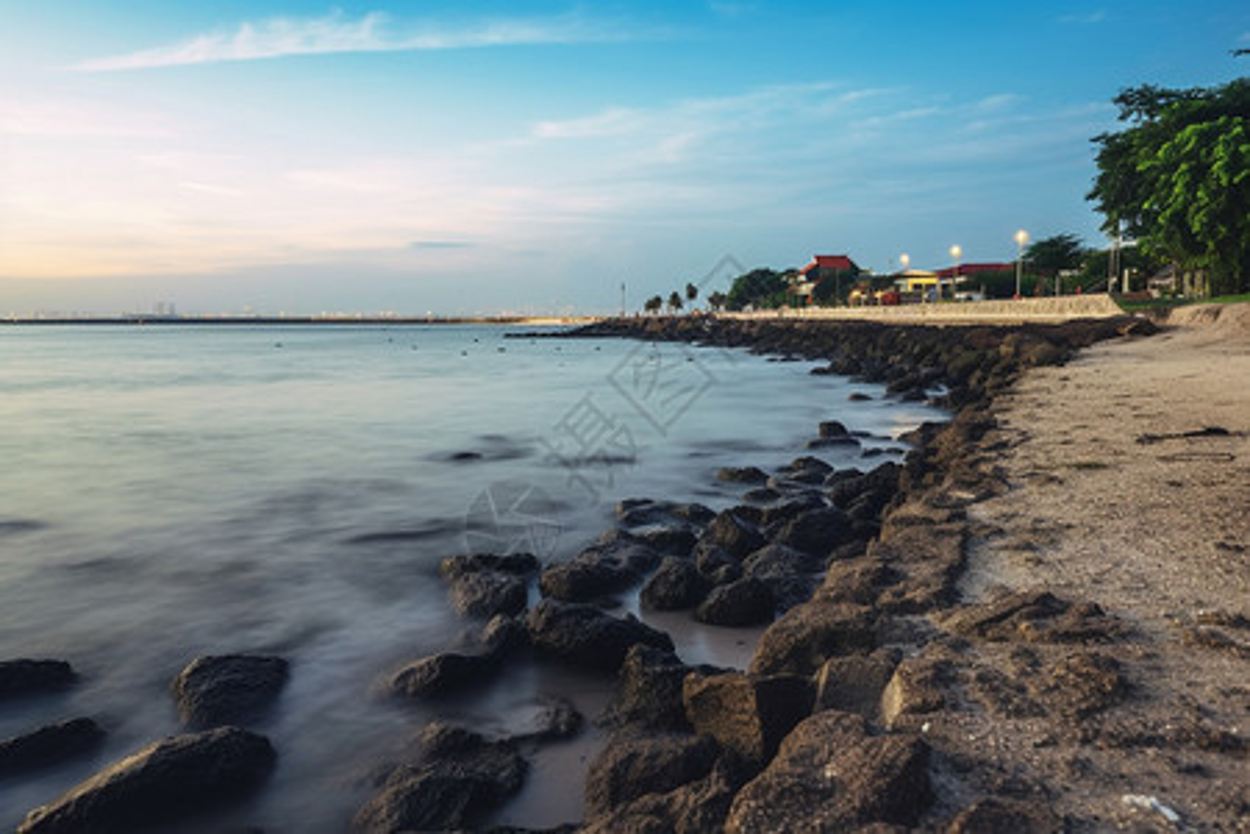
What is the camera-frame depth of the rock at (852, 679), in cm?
306.1
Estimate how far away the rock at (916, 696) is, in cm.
294.7
